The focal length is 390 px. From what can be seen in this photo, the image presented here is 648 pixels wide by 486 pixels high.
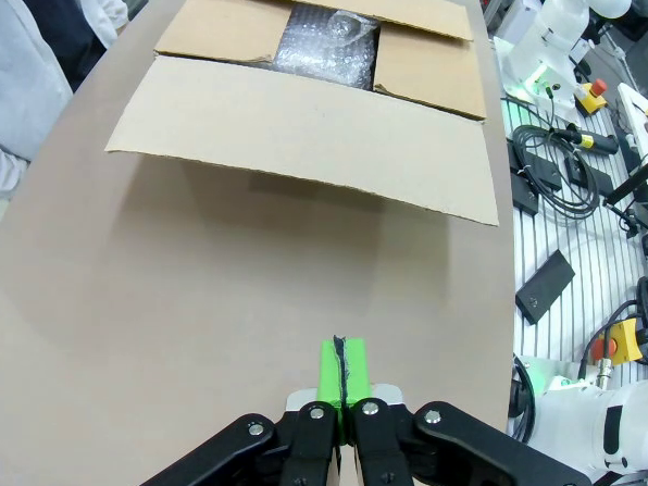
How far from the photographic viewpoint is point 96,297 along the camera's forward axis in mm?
334

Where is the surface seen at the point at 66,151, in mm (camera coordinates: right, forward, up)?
(-303, 389, 110)

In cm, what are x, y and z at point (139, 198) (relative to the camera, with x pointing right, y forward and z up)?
(-19.4, 38.3, 4.8)

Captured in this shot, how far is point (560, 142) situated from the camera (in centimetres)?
75.5

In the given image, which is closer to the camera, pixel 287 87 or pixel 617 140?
pixel 287 87

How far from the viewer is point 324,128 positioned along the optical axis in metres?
0.33

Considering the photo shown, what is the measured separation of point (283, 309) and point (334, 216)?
114 mm

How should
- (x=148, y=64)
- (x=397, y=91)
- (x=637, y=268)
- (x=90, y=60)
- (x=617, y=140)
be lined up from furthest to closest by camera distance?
(x=617, y=140)
(x=637, y=268)
(x=90, y=60)
(x=148, y=64)
(x=397, y=91)

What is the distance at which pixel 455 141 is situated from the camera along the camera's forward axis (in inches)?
14.08

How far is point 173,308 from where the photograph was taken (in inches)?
13.59

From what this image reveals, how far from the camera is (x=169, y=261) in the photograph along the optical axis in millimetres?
363

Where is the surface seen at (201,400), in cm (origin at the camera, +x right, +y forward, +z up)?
(-10.7, 31.7, -13.9)

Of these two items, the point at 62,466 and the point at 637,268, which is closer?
the point at 62,466

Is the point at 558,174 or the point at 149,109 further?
the point at 558,174

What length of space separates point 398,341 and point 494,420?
0.448 ft

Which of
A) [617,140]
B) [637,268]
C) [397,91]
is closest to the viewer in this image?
[397,91]

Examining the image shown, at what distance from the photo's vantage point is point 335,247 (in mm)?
401

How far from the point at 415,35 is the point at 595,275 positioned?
56.8cm

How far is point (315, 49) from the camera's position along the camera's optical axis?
41.9 centimetres

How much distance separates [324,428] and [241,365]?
0.844ft

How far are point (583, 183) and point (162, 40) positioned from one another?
2.711 feet

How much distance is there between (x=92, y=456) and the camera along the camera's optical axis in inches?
10.78

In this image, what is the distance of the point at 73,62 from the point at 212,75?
1.293 feet
